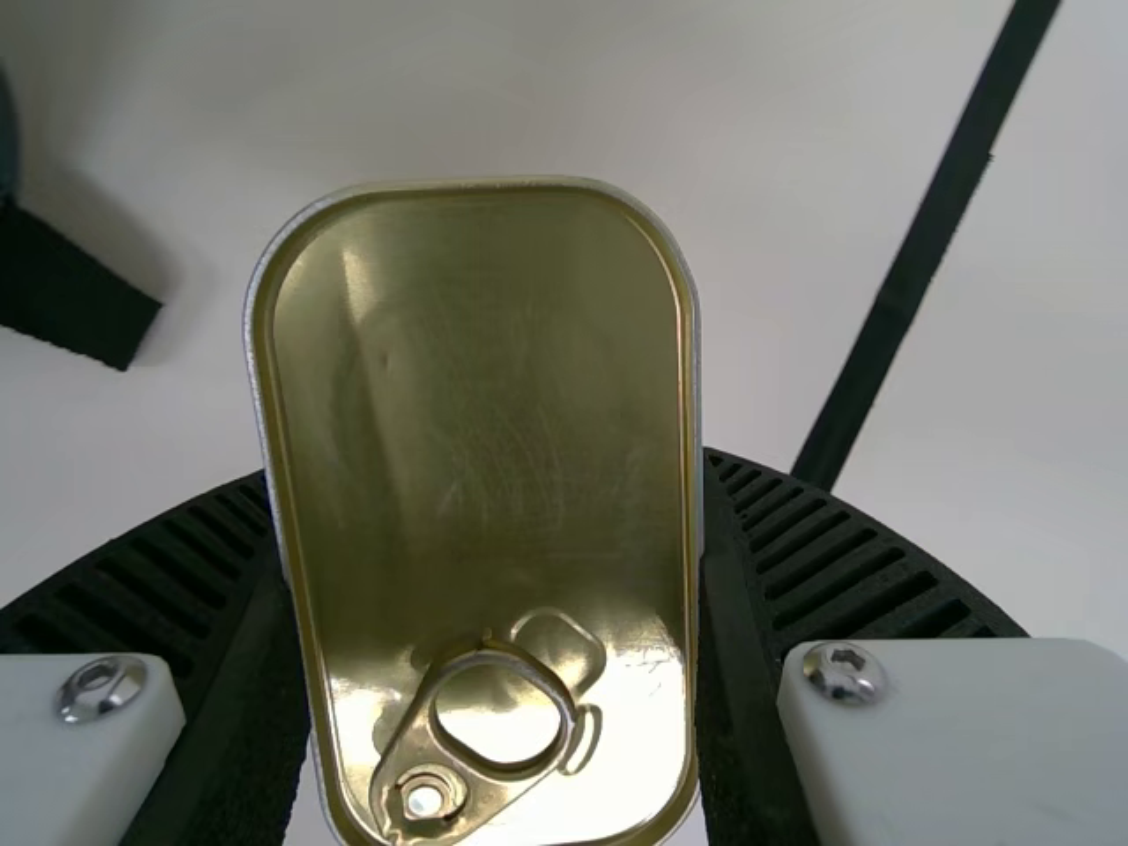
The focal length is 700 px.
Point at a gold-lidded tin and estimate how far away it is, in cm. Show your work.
Pixel: (471, 351)
Endpoints: (275, 520), (698, 509)
Apparent size = sqrt((698 - 275)^2 + (520 - 509)^2) = 423 px
Actual size ≈ 5.2 cm
Depth = focal length * actual size / apparent size = 700 * 5.2 / 423 = 8.6 cm
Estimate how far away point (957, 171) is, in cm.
26.7
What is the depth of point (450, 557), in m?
0.087
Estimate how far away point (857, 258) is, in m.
0.262
